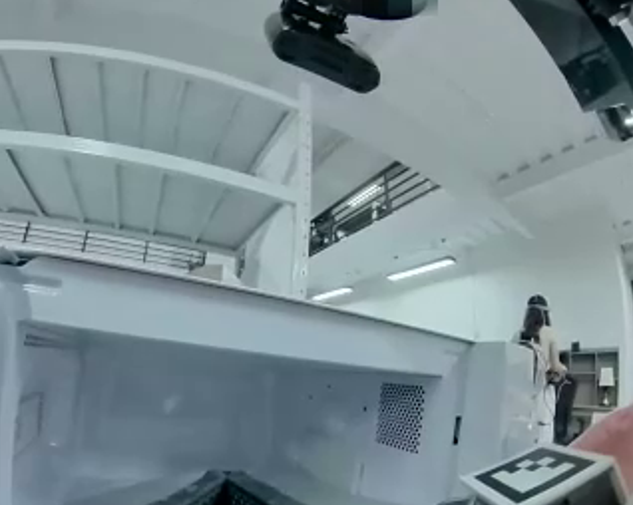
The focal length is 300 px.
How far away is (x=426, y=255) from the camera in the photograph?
4836 millimetres

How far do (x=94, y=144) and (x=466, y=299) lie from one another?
4.613 meters

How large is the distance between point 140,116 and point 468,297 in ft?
14.536

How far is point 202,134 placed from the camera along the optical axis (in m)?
1.312

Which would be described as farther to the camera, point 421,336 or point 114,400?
point 114,400

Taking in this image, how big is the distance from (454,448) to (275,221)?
3.417 ft

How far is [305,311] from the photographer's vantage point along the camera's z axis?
165 mm

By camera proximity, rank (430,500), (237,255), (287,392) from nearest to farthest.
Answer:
1. (430,500)
2. (287,392)
3. (237,255)

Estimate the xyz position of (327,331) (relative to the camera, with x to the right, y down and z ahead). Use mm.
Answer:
(7, 44, 170)

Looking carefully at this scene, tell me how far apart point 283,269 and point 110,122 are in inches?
41.02

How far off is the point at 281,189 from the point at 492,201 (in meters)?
2.839

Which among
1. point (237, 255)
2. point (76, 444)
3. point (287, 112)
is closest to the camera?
point (76, 444)

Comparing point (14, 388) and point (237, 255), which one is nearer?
point (14, 388)

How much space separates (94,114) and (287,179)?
0.898 metres

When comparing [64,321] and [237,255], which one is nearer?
[64,321]

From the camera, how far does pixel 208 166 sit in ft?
2.948

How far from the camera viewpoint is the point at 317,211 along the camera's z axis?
19.649 ft

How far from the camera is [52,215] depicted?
1046 millimetres

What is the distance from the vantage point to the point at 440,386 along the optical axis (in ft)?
0.760

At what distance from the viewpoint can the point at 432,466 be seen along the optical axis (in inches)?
8.35

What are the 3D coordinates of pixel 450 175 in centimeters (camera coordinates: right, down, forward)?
(121.9, -71.1, 285.0)

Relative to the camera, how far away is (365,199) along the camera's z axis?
5.209 m

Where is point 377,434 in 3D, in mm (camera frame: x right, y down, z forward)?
(66, 166, 258)
